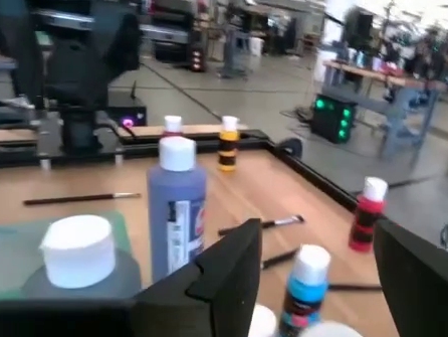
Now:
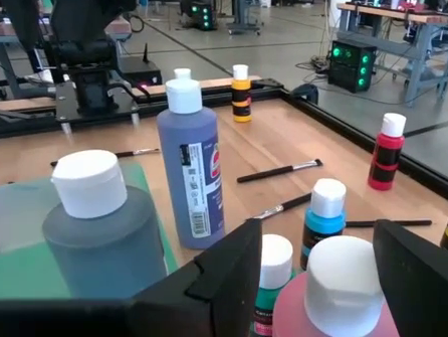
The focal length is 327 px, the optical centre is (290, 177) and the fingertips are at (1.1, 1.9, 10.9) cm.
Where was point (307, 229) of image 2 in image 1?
[289, 296]
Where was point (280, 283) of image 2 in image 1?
out of view
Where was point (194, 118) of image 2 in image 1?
[185, 176]
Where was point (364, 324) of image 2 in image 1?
out of view
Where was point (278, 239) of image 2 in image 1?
[263, 311]
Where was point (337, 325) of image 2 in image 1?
out of view
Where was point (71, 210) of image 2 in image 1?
[56, 279]
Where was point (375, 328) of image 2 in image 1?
out of view
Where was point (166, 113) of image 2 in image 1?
[157, 168]
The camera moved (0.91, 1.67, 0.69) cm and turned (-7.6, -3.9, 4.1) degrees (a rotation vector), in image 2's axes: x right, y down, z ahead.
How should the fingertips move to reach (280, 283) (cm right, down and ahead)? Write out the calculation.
In image 1: out of view, so can't triangulate
Depth by eye ≈ 19.4 cm
Right of the camera = (x − centre x) × depth ÷ focal length = (280 − 290) × 19.4 ÷ 327 = -0.6 cm
Down from the camera = (y − centre y) × depth ÷ focal length = (283 − 177) × 19.4 ÷ 327 = 6.3 cm
From the fingertips = (right, down, depth) − fingertips = (-0.6, 6.3, 19.4) − (1.1, 1.9, 10.9) = (-1.7, 4.4, 8.5) cm
Between the fingers? no
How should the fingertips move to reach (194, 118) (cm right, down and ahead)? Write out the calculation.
In image 1: (185, 176)
Lens distortion: small
With the camera's turn undone = (185, 176) rotated by (7.6, 3.9, -4.1) degrees = (207, 139)
Disparity in y = 139 − 118 = 21 px
Pixels from centre = 139 − 177 = -38 px
Depth = (focal length × move down − pixels from centre × move ahead) ÷ disparity = (327 × 1.67 − (-38) × 0.69) ÷ 21 = (546.09 − (-26.22)) ÷ 21 = 572.31 ÷ 21 = 27.3 cm
Right of the camera = (x − centre x) × depth ÷ focal length = (194 − 290) × 27.3 ÷ 327 = -8.0 cm
Down from the camera = (y − centre y) × depth ÷ focal length = (118 − 177) × 27.3 ÷ 327 = -4.9 cm
From the fingertips = (right, down, depth) − fingertips = (-8.0, -4.9, 27.3) − (1.1, 1.9, 10.9) = (-9.1, -6.8, 16.4) cm
Between the fingers? no
